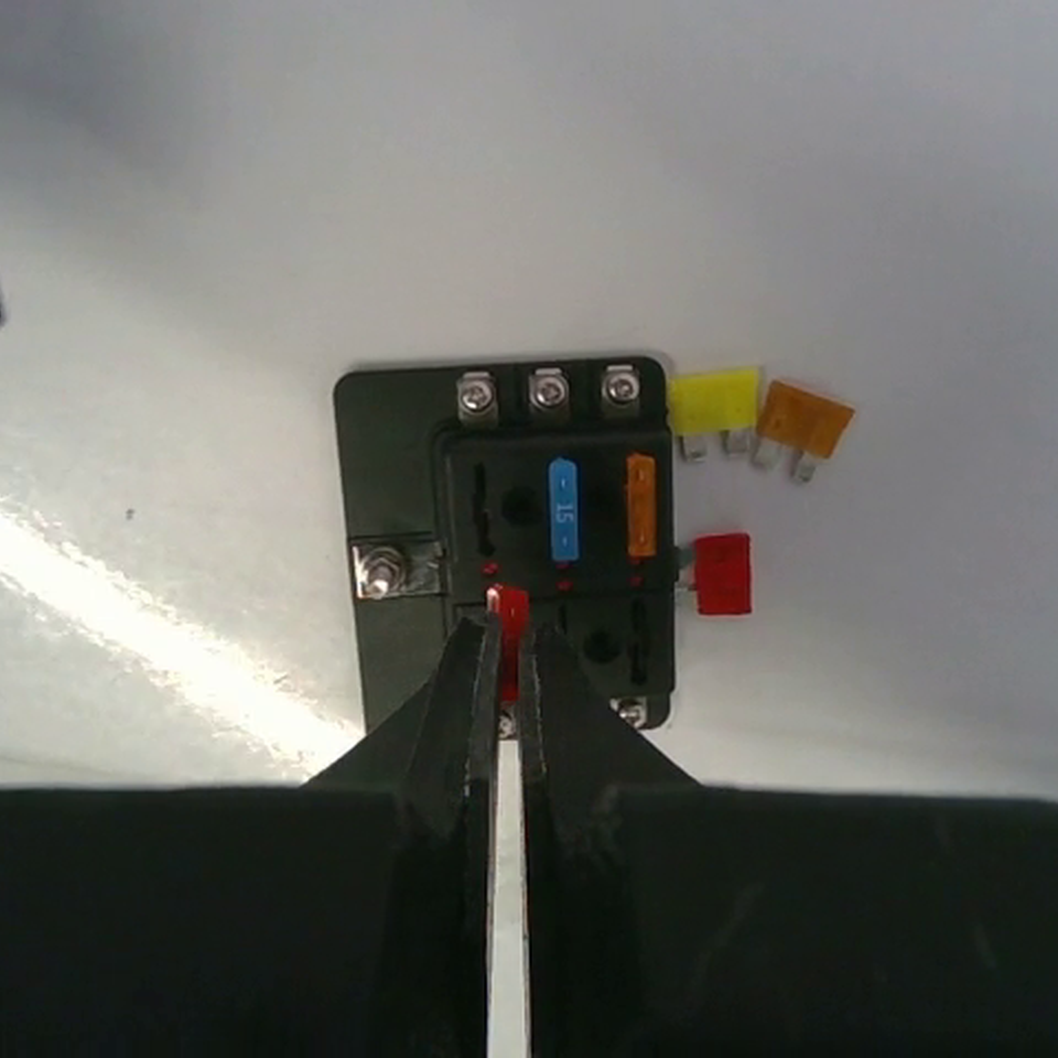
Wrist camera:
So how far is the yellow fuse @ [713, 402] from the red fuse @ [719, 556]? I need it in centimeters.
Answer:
3.5
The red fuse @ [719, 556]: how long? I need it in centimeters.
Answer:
1.8
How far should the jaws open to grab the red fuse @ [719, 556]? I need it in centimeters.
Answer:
1.3
